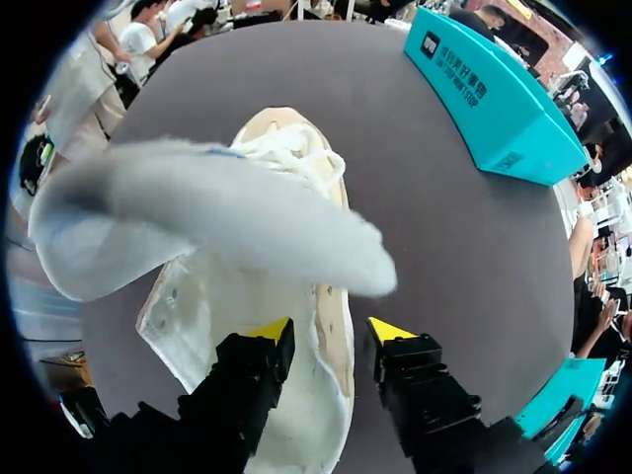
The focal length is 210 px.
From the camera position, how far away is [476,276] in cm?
18.7

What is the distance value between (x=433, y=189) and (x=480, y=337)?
17.9 centimetres

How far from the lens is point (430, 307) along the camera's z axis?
0.176 m

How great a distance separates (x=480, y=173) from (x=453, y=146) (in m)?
0.053

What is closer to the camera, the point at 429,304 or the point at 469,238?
the point at 429,304

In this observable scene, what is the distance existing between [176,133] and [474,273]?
1.372 ft

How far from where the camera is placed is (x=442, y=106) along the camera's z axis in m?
0.253

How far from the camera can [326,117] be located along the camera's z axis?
0.219 metres

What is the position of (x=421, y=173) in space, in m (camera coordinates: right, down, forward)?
(0.103, -0.079, 0.210)

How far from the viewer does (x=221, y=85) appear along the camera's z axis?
0.229 metres

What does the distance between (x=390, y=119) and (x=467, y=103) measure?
0.133 m

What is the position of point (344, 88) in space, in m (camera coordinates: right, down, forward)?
(0.020, -0.221, 0.237)

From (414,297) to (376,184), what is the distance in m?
0.117

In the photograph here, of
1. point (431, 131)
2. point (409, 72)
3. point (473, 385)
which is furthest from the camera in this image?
point (409, 72)

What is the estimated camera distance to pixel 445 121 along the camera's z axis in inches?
9.51

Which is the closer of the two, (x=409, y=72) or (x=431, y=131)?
(x=431, y=131)

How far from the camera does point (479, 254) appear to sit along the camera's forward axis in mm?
194

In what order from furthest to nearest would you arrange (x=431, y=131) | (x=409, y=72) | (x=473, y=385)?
(x=409, y=72) → (x=431, y=131) → (x=473, y=385)

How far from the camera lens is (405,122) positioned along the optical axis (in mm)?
229

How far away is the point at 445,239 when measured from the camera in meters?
0.194

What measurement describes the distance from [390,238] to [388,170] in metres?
0.076

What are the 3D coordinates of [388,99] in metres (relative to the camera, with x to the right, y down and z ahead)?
(0.084, -0.207, 0.239)
